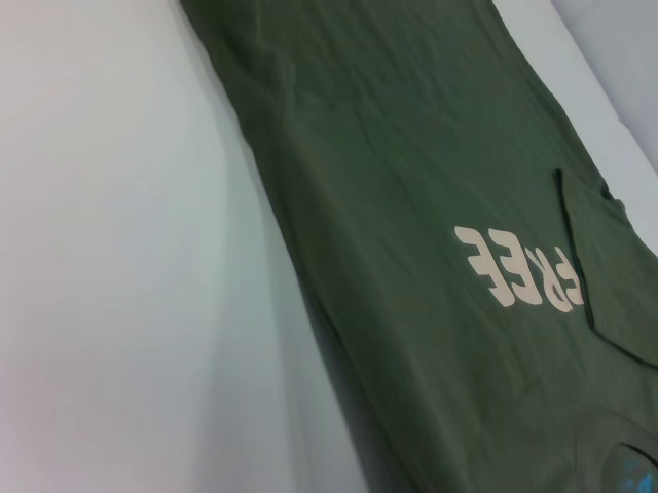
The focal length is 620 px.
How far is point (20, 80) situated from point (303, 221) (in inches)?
4.70

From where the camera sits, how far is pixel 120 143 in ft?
0.77

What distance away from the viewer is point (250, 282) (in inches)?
9.61

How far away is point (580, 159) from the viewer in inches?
24.41

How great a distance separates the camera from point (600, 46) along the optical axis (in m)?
0.97

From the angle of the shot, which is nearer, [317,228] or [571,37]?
[317,228]

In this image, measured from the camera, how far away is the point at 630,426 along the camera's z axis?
396mm

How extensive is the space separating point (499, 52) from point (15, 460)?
60.1cm

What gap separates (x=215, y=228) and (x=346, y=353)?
0.07 metres

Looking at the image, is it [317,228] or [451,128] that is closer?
[317,228]

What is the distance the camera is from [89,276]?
0.20 m

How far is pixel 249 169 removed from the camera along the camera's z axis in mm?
278

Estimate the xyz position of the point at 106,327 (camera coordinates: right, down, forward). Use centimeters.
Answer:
(-6.6, 2.4, 19.3)

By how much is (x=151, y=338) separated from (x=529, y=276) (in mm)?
280

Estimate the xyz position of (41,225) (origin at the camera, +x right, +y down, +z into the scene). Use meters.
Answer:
(-0.087, -0.008, 0.196)

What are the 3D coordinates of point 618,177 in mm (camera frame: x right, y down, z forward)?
(339, -84, 725)

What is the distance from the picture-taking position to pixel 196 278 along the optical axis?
0.23 metres

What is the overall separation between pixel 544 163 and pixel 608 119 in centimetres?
37.4

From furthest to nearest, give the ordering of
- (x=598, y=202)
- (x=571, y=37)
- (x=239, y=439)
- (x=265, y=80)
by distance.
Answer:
(x=571, y=37)
(x=598, y=202)
(x=265, y=80)
(x=239, y=439)

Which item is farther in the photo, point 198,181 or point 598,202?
point 598,202

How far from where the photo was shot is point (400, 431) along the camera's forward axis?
0.24m

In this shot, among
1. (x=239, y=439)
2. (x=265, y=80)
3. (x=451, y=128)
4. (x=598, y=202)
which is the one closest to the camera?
(x=239, y=439)

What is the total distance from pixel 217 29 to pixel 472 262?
18.6 centimetres
